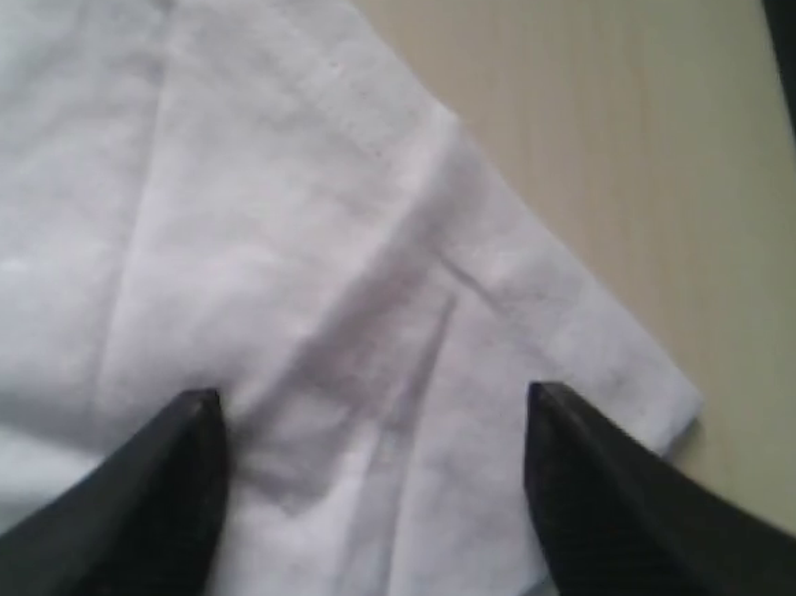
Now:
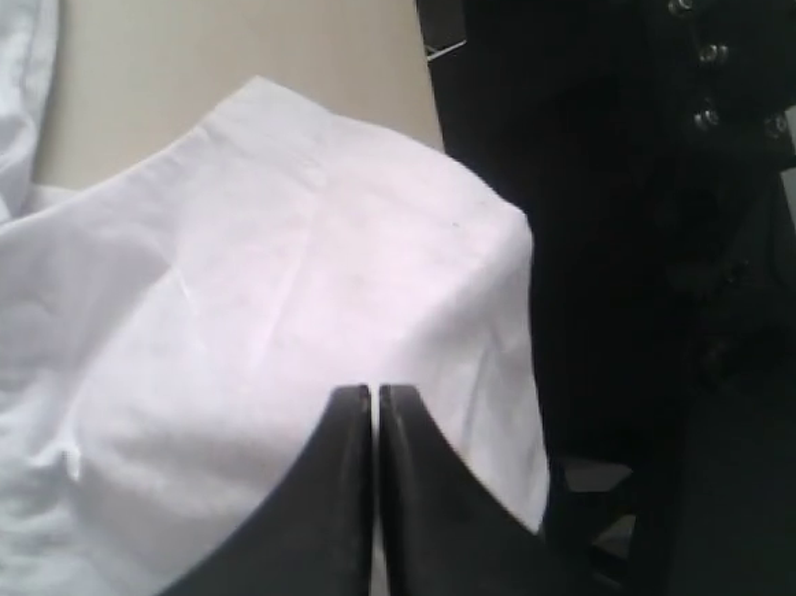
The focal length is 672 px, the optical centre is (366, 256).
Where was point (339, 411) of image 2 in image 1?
on the gripper
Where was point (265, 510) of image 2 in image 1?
on the gripper
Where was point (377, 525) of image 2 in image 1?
on the gripper
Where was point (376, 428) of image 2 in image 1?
on the gripper
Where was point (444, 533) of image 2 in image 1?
on the gripper
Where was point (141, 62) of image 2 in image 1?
out of view
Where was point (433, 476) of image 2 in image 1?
on the gripper
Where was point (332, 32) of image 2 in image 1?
out of view
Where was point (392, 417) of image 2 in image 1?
on the gripper
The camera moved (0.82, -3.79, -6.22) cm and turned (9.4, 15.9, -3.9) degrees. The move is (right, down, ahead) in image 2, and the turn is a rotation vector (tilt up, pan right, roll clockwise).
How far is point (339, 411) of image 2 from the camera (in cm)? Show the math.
Same point in image 1: it moves with the camera, so can't triangulate
Estimated depth: about 10.3 cm
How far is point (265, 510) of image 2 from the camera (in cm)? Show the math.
Same point in image 1: it moves with the camera, so can't triangulate
Estimated depth: about 7.8 cm
